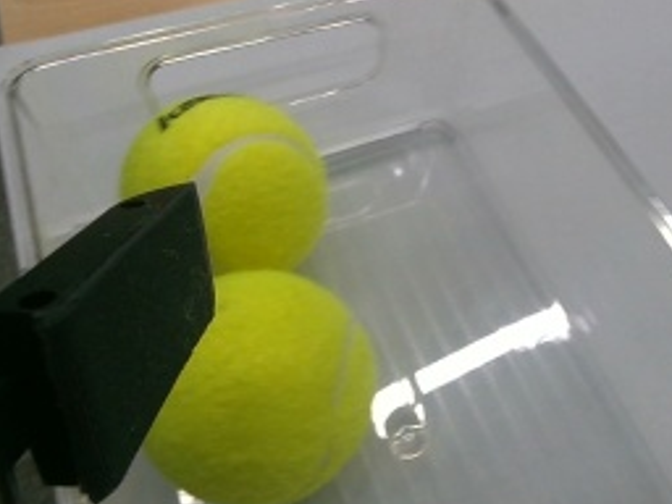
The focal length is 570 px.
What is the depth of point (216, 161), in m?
0.163
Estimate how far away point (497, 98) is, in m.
0.259
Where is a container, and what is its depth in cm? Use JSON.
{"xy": [586, 447], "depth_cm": 19.9}
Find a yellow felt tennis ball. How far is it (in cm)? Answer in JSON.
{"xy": [227, 143], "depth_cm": 16.6}
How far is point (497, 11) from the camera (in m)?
0.193
